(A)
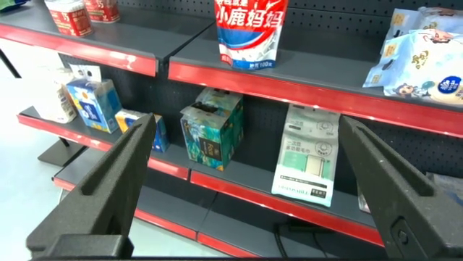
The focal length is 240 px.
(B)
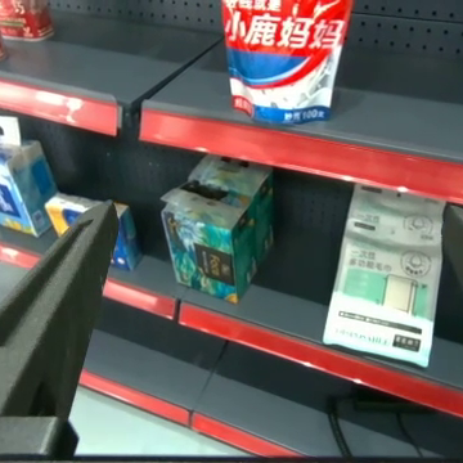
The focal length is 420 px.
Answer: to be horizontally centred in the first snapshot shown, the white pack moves left.
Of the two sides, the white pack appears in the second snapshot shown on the right.
